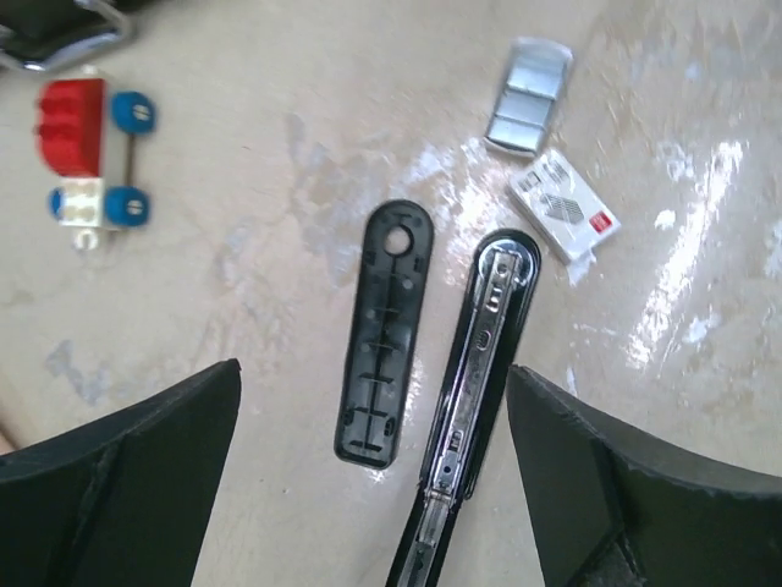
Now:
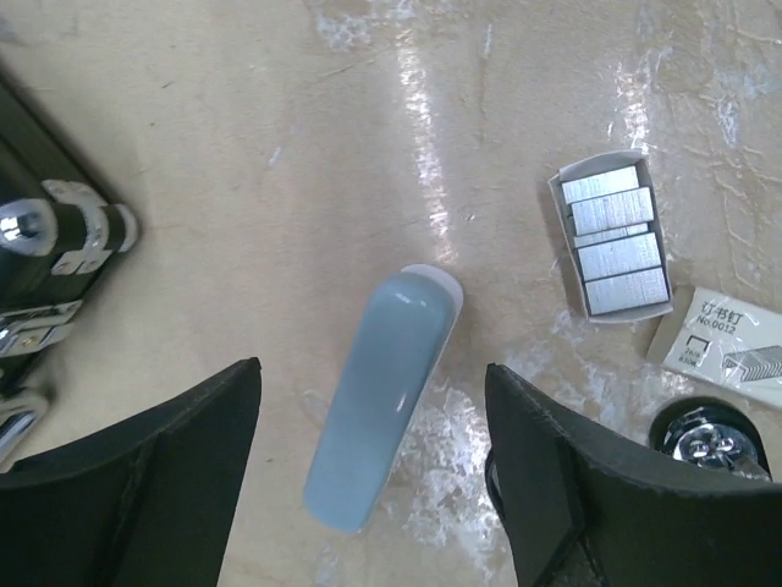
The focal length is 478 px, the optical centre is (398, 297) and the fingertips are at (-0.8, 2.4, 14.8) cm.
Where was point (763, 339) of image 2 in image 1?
[571, 195]
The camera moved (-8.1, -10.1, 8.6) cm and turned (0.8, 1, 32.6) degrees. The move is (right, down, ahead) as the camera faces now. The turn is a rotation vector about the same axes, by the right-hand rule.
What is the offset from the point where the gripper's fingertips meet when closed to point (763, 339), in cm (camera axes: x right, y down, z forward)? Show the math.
In image 1: (571, 195)
Lens distortion: small
Corrected for the turn = (571, 195) rotated by (-0.8, -1, -32.6) degrees = (482, 128)
Shift in x = 482 − 763 = -281 px
Pixels from centre = 482 − 398 = 84 px
Depth = (focal length × move right − pixels from centre × move ahead) / shift = (478 × (-8.1) − 84 × 8.6) / (-281) = (-3871.8 − 722.4) / (-281) = -4594.2 / (-281) = 16.3 cm
Right of the camera ≈ 12.6 cm
Down from the camera ≈ 1.5 cm
From the fingertips = (right, down, depth) − fingertips = (12.6, 1.5, 16.3) − (-0.8, 2.4, 14.8) = (13.4, -0.9, 1.5) cm
Between the fingers? no
